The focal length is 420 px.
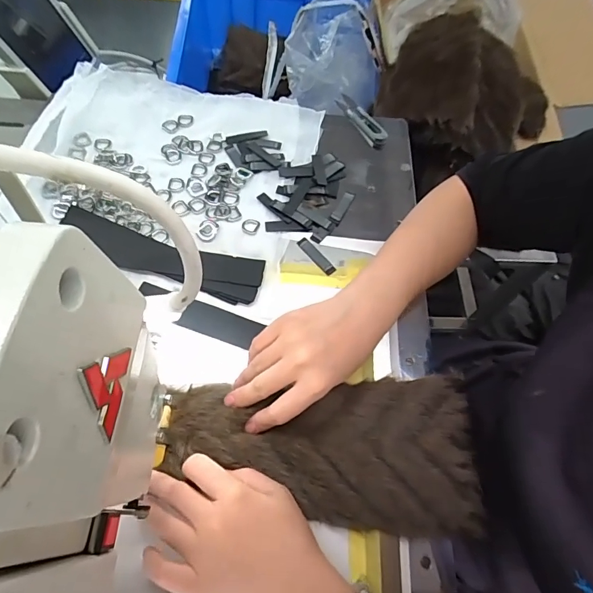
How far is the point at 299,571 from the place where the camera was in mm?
265

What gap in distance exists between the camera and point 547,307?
110.1cm

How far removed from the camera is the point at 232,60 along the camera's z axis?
32.64 inches

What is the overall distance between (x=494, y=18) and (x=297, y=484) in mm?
998

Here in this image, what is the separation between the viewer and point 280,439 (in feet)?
1.108

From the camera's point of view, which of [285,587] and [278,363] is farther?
[278,363]

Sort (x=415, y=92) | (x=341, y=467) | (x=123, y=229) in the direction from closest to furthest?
(x=341, y=467) → (x=123, y=229) → (x=415, y=92)

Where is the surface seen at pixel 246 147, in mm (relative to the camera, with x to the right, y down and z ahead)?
(-60, -179, 501)

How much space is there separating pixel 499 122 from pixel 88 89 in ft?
1.765

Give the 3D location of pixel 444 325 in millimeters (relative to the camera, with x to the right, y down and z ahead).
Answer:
(388, 77, 1097)

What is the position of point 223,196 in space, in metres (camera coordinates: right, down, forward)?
(-0.081, -0.112, 0.466)

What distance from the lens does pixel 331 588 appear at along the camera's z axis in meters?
0.268

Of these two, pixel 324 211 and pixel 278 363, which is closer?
pixel 278 363

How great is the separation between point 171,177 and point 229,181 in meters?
0.067

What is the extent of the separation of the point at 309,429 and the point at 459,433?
0.425 feet

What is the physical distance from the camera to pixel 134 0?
7.145 feet

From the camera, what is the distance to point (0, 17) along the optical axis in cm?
60.3

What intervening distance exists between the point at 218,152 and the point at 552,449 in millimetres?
439

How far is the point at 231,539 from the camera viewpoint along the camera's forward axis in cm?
26.8

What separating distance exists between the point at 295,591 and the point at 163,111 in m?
0.515

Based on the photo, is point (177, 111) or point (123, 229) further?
point (177, 111)

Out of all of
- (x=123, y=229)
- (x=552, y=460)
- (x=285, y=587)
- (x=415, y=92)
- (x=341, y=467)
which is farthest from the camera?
(x=415, y=92)

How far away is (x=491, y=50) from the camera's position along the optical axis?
0.591m
